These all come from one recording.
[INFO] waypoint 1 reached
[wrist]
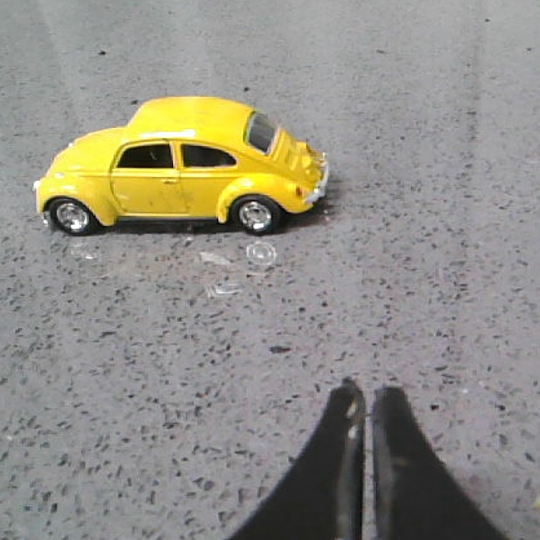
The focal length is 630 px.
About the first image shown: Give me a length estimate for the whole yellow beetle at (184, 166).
0.106 m
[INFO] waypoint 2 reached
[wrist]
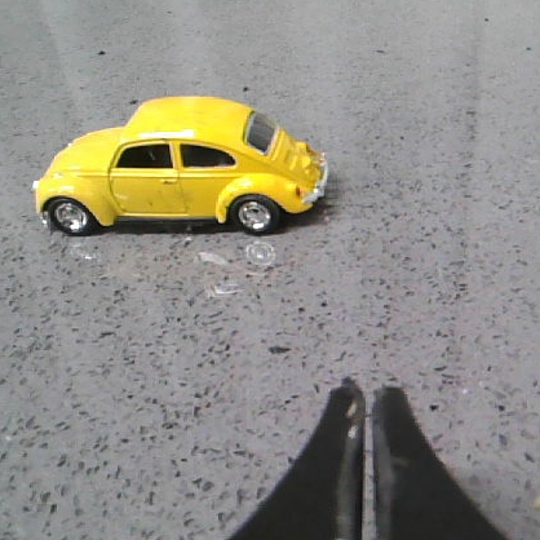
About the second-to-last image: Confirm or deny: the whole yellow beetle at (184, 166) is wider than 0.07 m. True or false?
False
